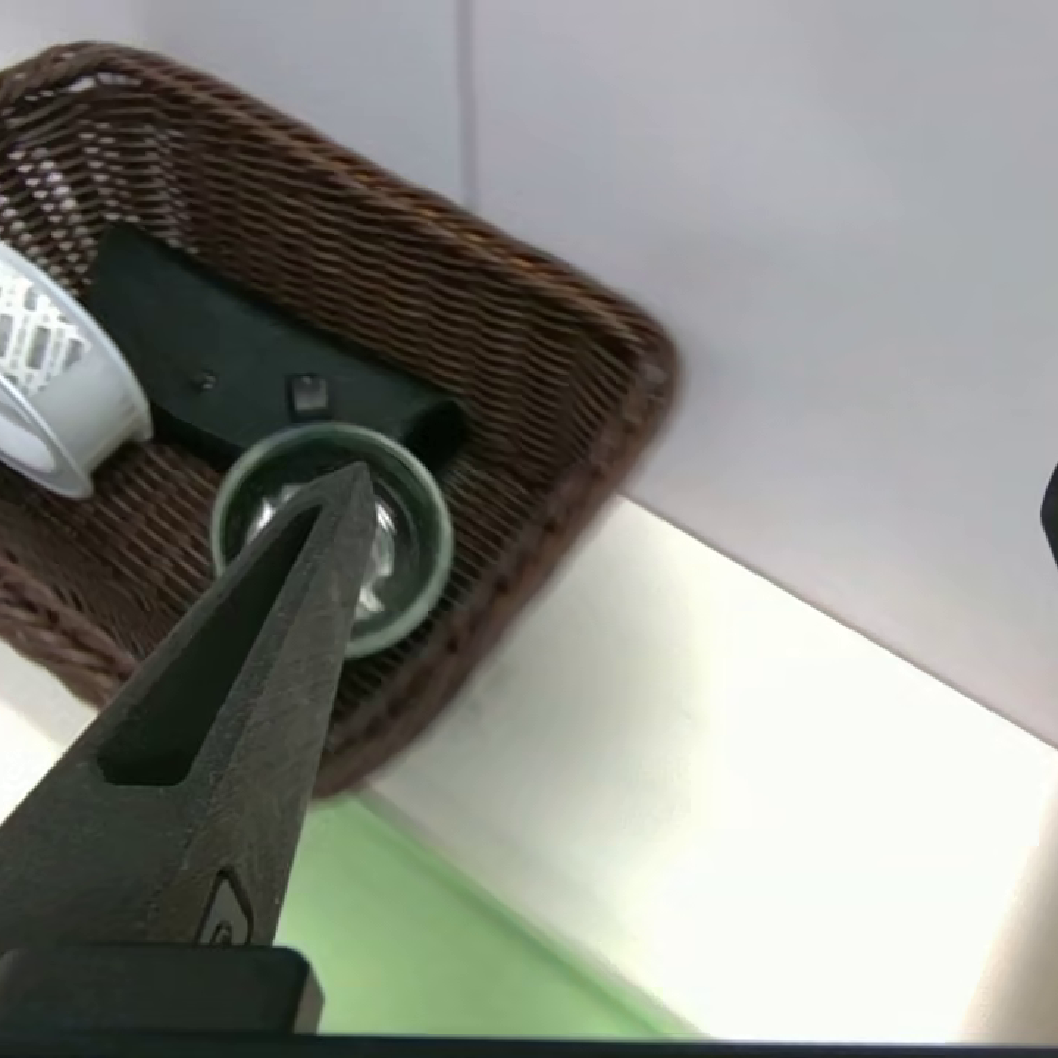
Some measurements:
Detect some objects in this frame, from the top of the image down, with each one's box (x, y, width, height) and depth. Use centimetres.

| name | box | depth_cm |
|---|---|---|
| black case | [85, 225, 379, 250] | 36.5 |
| green round container | [210, 422, 244, 236] | 34.5 |
| green sheet | [276, 798, 413, 241] | 30.6 |

